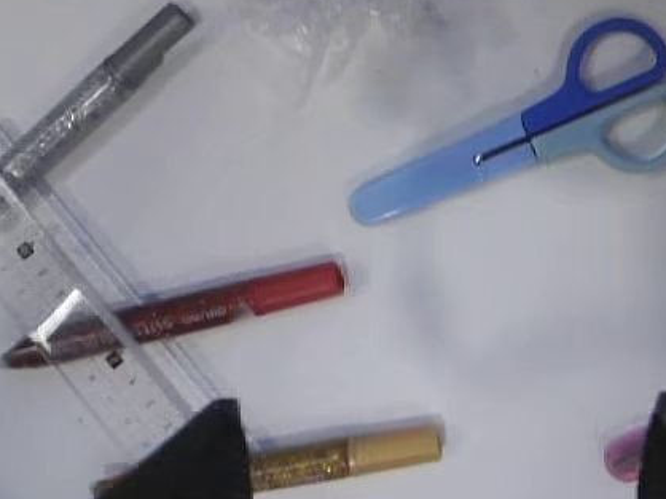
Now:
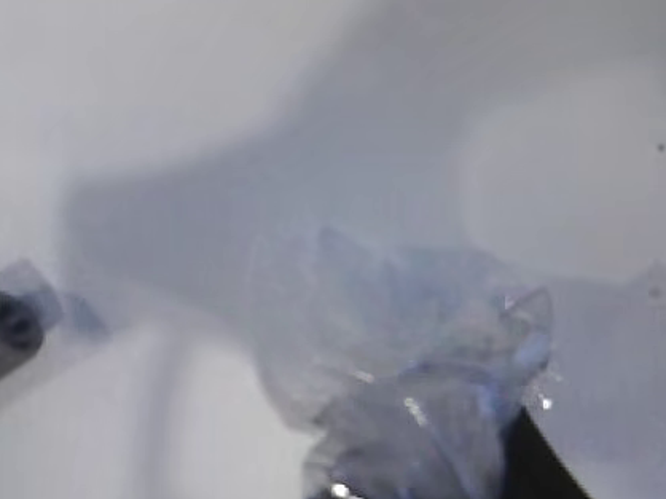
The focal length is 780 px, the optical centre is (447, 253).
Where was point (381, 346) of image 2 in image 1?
[343, 10]
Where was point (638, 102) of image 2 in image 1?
out of view
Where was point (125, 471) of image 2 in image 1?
[236, 92]
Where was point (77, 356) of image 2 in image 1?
[211, 39]
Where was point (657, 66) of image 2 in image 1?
out of view
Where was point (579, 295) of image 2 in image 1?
out of view
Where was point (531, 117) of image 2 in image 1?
out of view
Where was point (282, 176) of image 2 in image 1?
out of view
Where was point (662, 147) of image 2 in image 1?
out of view
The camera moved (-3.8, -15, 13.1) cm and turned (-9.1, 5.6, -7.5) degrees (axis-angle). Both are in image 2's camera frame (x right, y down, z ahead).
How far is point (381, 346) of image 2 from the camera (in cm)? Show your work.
Match in image 1: (343, 10)
Lens distortion: small
With the camera's turn undone = (343, 10) rotated by (9.1, -5.6, 7.5) degrees = (299, -158)
Parallax in y = -158 - 346 = -504 px
Pixels from centre = -158 - 253 = -411 px
Depth = (focal length × move down - pixels from centre × move ahead) / parallax = (780 × (-15) - (-411) × 13.1) / (-504) = (-11700 - (-5384.1)) / (-504) = -6315.9 / (-504) = 12.5 cm
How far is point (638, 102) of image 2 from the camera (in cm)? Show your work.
Match in image 1: out of view, so can't triangulate
Estimated depth ≈ 11.8 cm
